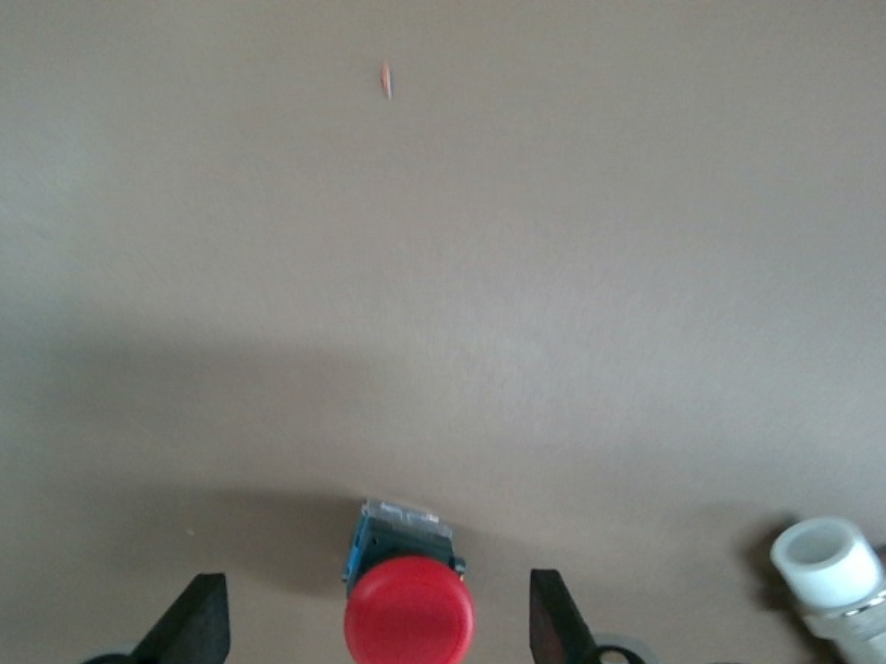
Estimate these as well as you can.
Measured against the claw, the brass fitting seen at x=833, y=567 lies right.
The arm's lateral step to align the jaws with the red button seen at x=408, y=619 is 0.008 m right.
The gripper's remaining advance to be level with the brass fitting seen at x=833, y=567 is 0.057 m.
